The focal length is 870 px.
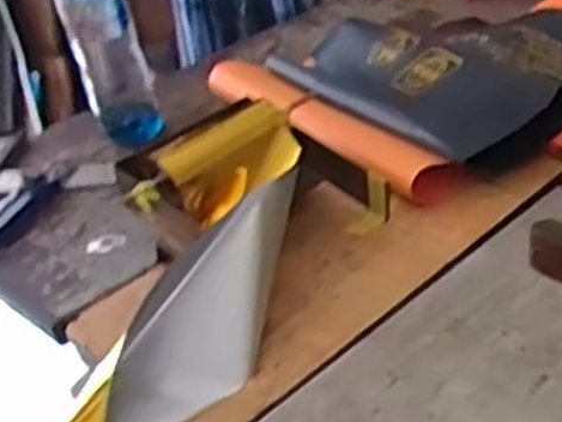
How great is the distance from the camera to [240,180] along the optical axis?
32.20 inches

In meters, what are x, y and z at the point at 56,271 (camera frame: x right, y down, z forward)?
(-0.196, 0.058, 0.858)

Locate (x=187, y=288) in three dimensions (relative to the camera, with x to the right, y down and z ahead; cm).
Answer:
(-6.9, 6.3, 71.7)

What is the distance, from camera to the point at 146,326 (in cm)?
70.7

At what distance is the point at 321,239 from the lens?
2.688 feet

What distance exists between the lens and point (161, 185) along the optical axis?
811 millimetres

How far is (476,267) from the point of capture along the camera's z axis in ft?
2.39

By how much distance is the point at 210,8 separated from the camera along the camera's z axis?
2.39 metres

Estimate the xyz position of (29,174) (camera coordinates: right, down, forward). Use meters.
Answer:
(-0.254, -0.035, 1.006)

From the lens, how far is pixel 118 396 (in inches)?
27.25

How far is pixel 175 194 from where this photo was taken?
2.678ft

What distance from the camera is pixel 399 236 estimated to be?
31.41 inches

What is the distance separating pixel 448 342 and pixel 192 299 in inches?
8.19
